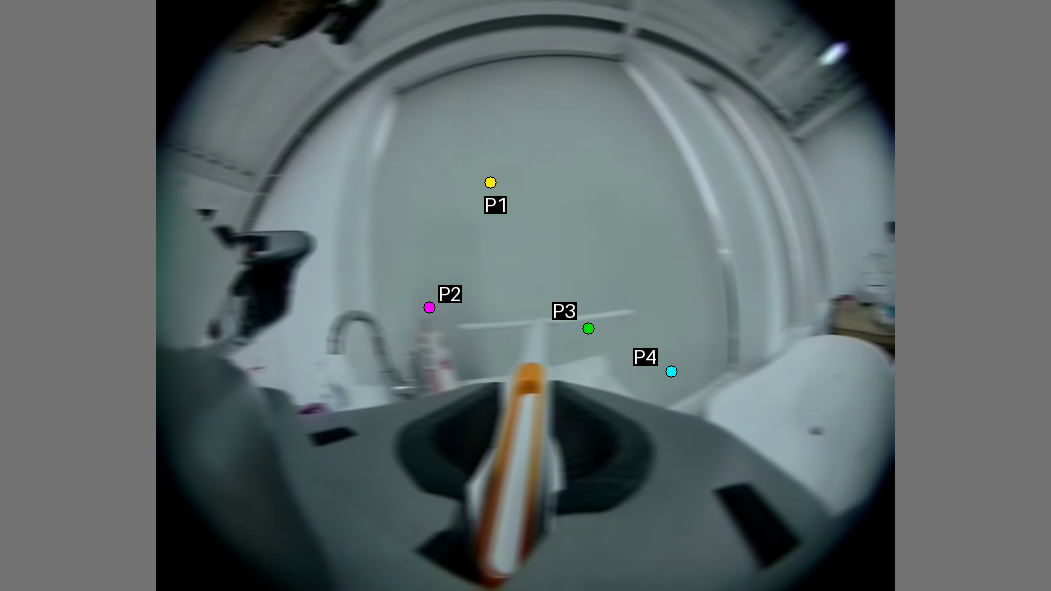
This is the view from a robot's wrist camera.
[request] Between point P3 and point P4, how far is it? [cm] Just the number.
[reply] 40.4
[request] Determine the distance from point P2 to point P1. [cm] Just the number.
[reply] 47.6
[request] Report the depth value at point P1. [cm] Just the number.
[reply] 54.0
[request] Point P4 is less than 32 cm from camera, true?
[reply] No
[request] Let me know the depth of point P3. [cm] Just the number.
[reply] 53.3
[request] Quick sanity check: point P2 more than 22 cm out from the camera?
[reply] Yes
